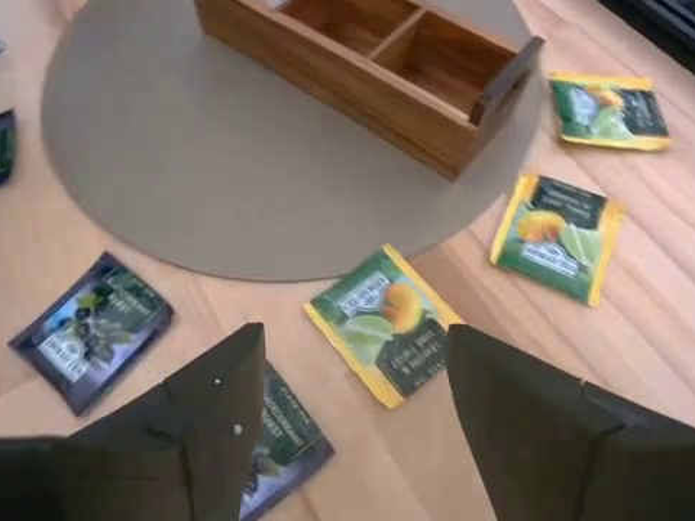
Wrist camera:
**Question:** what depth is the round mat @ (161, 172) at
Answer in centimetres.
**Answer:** 31.2 centimetres.

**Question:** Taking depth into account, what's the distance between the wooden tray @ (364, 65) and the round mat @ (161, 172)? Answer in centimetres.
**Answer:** 15.1 centimetres.

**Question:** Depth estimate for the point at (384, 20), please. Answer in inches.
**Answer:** 13.6 inches.

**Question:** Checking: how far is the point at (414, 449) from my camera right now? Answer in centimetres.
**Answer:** 24.2 centimetres.

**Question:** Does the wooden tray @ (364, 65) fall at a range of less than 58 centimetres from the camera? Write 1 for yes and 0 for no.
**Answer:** 1

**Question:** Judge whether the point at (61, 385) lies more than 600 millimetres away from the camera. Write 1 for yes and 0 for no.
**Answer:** 0

